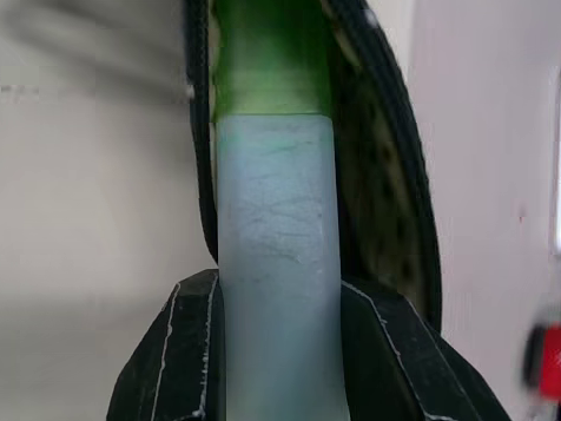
**Question:** Which of the highlighter at (277,248) and point (206,387) is at the front, depth-wise?
**Answer:** Point (206,387).

**Question:** How far is point (264,7) from me, looking through this camera? (in m)
**Answer:** Roughly 0.097 m.

**Question:** Estimate the true distance between point (264,7) and the highlighter at (277,248). (in m)
**Answer:** Roughly 0.049 m.

**Question:** whats closer to the camera point (428,210) or point (209,353)
**Answer:** Point (209,353).

**Question:** From the camera, how far is point (348,382)? (in m)
**Answer:** Roughly 0.086 m.

**Question:** What's the distance from my viewpoint to point (305,283)? (in m)
**Answer:** Roughly 0.090 m.

**Question:** what depth is point (253,297) at
(in m)
**Answer:** Roughly 0.088 m.

